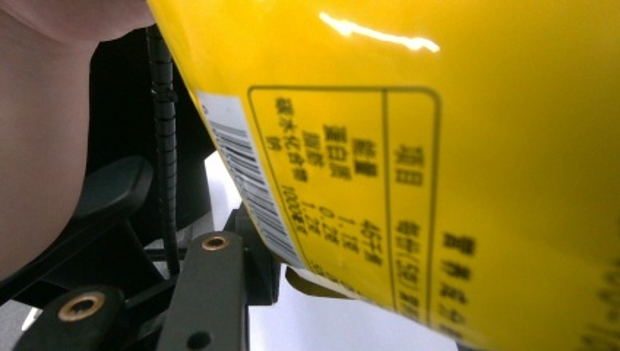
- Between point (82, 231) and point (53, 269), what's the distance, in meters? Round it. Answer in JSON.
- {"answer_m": 0.04}
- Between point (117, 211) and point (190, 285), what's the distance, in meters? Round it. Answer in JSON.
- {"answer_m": 0.22}
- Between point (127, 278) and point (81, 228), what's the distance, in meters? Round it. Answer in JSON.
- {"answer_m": 0.08}
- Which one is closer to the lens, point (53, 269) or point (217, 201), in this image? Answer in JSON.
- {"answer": "point (53, 269)"}
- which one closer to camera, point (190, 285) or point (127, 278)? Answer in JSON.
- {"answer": "point (190, 285)"}
